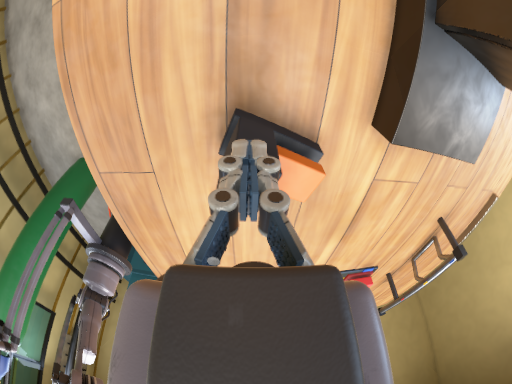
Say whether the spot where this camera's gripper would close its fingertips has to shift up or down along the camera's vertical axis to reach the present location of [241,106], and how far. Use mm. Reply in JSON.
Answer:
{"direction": "up", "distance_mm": 91}

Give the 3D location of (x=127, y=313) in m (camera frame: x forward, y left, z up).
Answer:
(0.038, 0.034, -0.032)

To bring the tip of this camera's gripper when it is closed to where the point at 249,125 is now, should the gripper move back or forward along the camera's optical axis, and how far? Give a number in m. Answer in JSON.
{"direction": "forward", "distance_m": 0.075}

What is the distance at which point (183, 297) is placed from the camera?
2.6 cm

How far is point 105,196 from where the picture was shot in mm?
344

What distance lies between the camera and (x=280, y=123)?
0.258 m

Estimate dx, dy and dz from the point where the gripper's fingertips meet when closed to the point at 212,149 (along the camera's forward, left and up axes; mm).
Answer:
(145, 59, 43)

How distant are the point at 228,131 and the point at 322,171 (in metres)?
0.122

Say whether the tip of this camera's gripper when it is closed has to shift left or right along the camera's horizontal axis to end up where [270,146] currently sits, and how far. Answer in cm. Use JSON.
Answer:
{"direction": "right", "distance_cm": 1.9}

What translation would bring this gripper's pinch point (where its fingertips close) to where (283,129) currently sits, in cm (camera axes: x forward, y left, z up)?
(11.4, -4.1, 6.3)

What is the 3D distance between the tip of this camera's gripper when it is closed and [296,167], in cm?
9.0

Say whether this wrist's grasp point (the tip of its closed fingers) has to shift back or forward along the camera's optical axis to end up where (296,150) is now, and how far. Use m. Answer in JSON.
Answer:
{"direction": "forward", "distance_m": 0.114}

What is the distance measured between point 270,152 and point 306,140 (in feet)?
0.326

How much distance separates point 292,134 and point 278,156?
8.3 cm

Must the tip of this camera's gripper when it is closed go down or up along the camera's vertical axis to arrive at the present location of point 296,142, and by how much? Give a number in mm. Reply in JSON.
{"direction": "up", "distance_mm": 43}

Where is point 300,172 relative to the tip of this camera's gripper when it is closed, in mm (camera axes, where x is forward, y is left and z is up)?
(80, -55, 2)

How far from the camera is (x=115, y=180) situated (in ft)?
1.038

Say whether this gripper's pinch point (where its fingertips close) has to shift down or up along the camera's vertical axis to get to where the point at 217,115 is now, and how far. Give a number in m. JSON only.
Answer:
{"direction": "up", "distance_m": 0.082}

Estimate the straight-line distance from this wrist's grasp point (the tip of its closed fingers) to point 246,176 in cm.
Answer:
3.1

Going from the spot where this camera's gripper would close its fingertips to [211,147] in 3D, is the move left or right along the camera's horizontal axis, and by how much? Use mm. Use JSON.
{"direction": "left", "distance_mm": 60}
